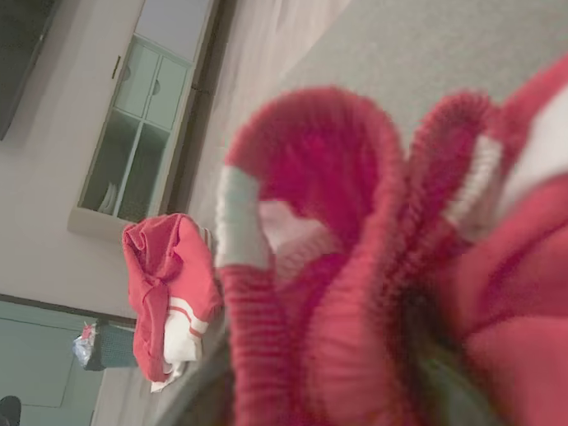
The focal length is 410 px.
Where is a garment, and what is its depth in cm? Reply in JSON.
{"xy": [174, 294], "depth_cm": 37.5}
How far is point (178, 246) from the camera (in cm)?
36.6
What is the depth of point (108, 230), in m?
2.090
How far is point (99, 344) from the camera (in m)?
2.071
